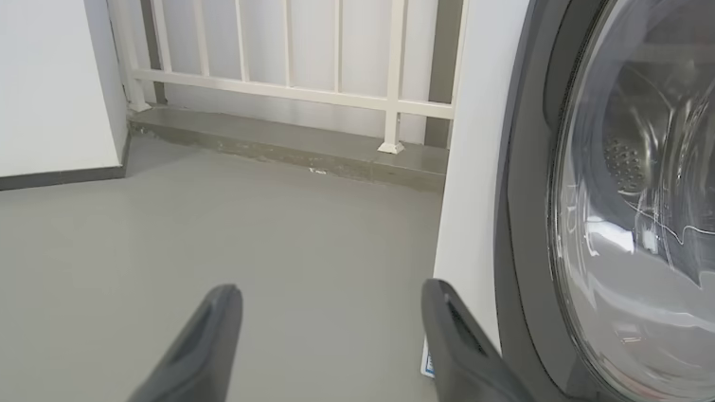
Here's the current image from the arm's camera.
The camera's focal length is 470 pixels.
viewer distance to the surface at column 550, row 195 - 49 centimetres
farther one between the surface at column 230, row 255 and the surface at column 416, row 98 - the surface at column 416, row 98
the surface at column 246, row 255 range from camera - 104 centimetres
